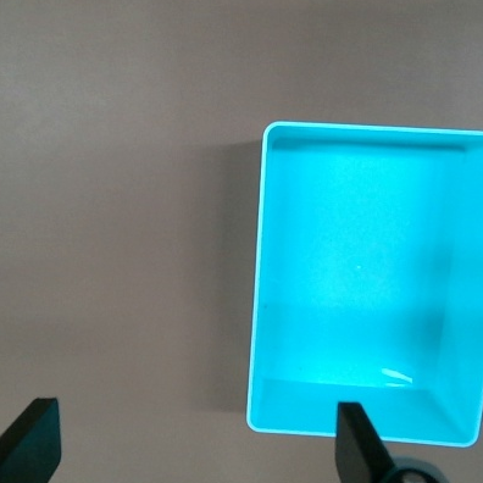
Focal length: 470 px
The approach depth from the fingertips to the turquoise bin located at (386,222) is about 39 centimeters.
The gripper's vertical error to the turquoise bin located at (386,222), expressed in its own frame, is 4 centimeters up.
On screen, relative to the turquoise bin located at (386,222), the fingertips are lower.
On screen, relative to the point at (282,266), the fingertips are lower.
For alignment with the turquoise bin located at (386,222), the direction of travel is right.
